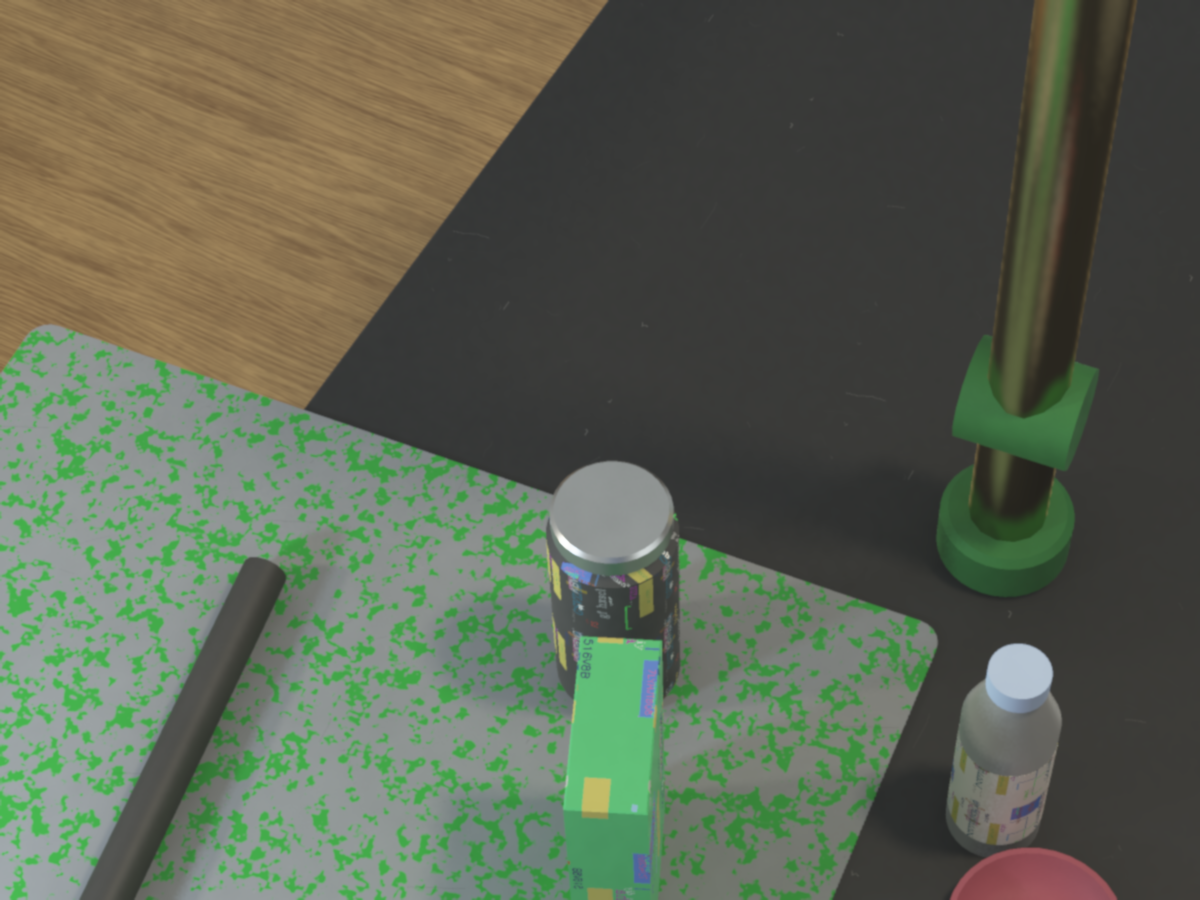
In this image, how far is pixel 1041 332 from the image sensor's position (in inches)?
51.13

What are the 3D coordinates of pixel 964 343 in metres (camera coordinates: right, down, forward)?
(0.210, -0.061, 1.576)

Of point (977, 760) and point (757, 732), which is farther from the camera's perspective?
point (757, 732)

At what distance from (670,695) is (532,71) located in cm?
145.6

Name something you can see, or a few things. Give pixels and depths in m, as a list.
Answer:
- box [616, 771]: 1.234 m
- jar [613, 564]: 1.315 m

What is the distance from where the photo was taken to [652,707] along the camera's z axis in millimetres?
1252

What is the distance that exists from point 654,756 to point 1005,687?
168 millimetres

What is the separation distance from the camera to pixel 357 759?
142.7cm

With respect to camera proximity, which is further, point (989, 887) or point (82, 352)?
point (82, 352)

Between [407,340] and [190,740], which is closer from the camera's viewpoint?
[190,740]

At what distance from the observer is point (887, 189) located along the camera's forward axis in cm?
164.4

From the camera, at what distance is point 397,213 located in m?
2.696

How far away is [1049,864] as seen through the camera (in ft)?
4.490

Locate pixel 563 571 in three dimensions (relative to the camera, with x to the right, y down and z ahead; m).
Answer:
(-0.018, 0.059, 1.335)

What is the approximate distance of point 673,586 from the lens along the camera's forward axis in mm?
1361

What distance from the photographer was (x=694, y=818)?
1.402 meters

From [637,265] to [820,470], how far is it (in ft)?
0.592

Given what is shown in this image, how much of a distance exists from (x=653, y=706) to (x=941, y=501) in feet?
0.946
